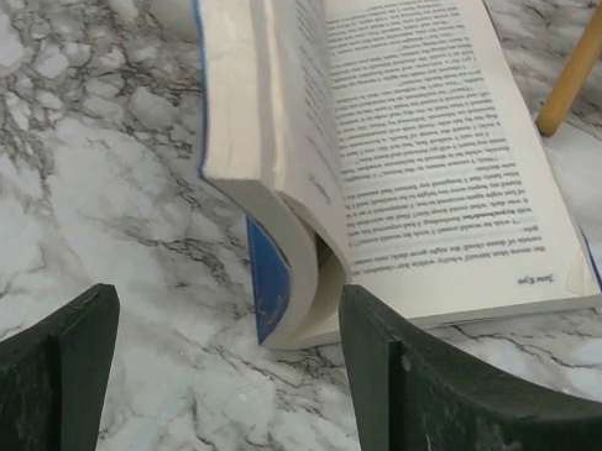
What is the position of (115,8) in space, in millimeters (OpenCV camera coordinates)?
(-135, -158, 378)

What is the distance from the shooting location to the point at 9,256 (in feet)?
0.973

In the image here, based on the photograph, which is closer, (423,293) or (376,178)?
(423,293)

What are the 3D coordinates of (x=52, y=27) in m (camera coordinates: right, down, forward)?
(-0.183, -0.145, 0.377)

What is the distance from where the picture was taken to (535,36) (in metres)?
0.328

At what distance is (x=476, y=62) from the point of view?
294 millimetres

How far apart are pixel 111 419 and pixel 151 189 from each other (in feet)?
0.421

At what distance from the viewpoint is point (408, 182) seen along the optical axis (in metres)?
0.265

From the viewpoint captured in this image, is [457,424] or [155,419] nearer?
[457,424]

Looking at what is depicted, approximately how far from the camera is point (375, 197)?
264mm

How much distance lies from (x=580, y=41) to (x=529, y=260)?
0.109 meters

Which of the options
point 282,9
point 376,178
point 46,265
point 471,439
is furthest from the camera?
point 46,265

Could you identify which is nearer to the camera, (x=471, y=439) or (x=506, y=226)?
(x=471, y=439)

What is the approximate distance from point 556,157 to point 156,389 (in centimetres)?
23.7

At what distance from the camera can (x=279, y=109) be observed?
16.2 cm

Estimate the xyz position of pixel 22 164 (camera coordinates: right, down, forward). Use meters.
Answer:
(-0.177, -0.039, 0.325)

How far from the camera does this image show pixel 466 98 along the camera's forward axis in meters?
0.283

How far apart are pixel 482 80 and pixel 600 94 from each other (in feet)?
0.232

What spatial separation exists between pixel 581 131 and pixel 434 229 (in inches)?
4.29

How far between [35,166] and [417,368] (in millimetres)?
306

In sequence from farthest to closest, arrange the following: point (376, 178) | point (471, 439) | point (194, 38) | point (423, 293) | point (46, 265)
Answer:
point (194, 38)
point (46, 265)
point (376, 178)
point (423, 293)
point (471, 439)

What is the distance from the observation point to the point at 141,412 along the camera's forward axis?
0.252 m

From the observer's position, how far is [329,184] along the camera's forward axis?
182 millimetres
